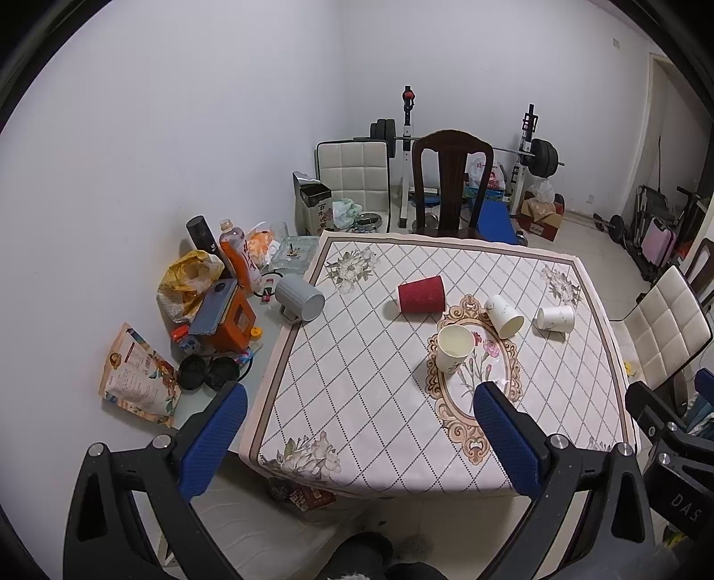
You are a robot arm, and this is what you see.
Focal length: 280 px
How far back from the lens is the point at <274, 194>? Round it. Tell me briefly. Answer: The point at <274, 194> is at a depth of 102 centimeters.
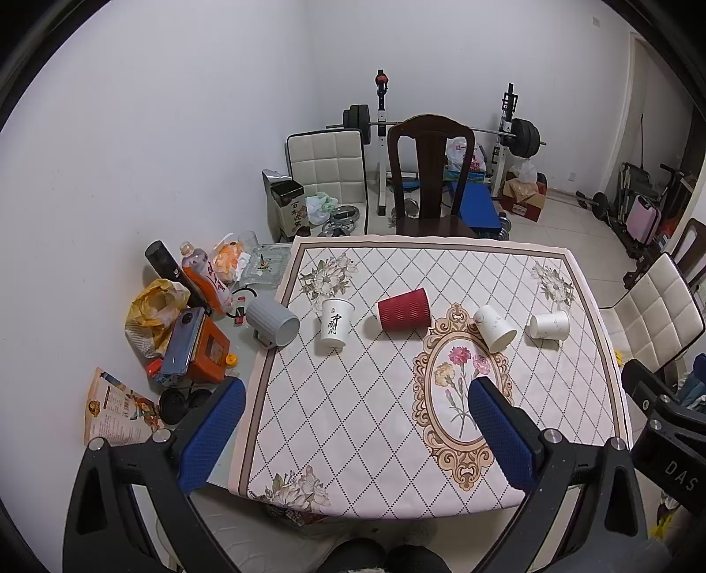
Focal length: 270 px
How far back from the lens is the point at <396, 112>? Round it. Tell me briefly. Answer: The point at <396, 112> is at a depth of 179 centimeters.
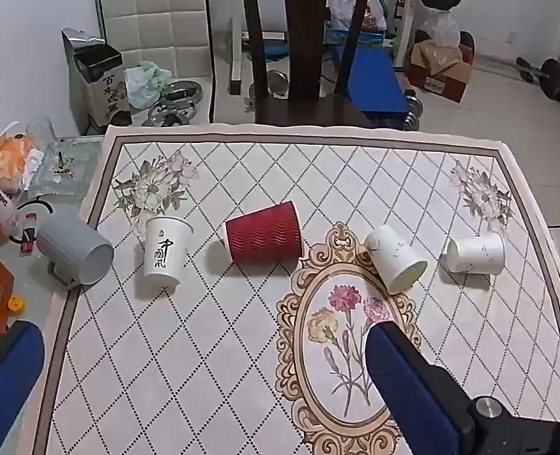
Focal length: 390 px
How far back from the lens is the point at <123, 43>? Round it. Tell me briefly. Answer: The point at <123, 43> is at a depth of 125 centimeters.
